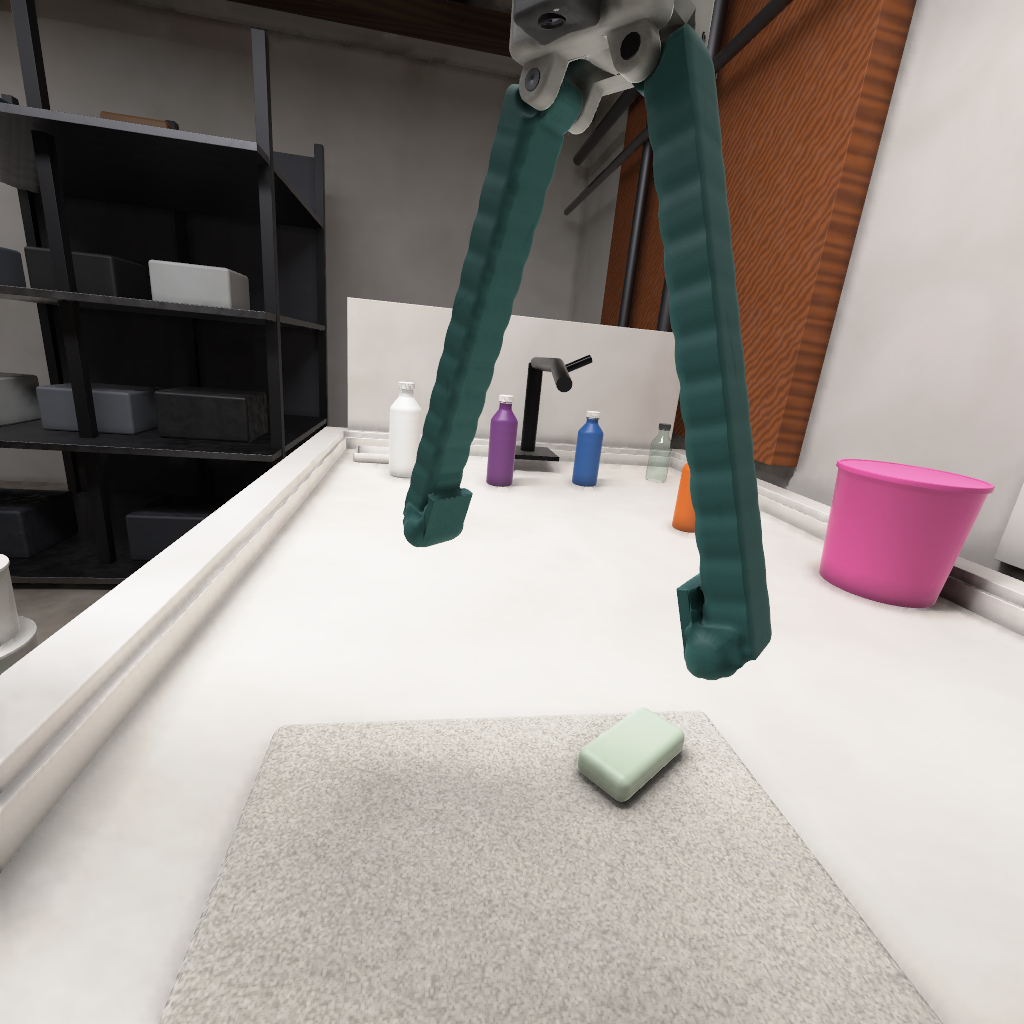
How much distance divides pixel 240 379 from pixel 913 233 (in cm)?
351.6

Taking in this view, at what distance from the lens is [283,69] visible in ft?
10.695

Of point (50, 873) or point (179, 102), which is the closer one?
point (50, 873)

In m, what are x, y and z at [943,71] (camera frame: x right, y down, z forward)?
(0.971, -0.991, 1.141)

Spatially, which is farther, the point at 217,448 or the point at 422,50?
the point at 422,50

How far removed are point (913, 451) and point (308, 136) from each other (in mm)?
3965

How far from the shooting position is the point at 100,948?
0.296 metres

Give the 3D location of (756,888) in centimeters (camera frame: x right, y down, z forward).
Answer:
(16.5, 25.5, 34.3)

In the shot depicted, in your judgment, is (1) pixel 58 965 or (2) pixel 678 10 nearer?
(2) pixel 678 10

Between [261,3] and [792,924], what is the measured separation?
407.2 centimetres

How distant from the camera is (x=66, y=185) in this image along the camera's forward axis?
2688 mm

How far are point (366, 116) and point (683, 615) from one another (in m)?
4.292

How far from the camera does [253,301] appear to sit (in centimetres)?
324.9

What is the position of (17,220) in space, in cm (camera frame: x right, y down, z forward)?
(-319.4, -188.3, 327.7)

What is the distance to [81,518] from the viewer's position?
116.83 inches

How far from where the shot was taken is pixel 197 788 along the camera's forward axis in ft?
1.327

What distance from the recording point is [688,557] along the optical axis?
3.332 ft

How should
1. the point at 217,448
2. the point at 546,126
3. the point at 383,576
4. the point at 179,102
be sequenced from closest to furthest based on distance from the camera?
the point at 546,126 < the point at 383,576 < the point at 217,448 < the point at 179,102

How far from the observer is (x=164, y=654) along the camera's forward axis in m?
0.536

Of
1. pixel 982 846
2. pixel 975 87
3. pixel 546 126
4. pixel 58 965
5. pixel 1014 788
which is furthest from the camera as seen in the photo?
pixel 975 87

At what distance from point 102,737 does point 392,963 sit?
1.073 ft

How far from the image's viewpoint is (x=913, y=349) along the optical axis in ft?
3.892

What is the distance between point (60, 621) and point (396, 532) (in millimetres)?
1978
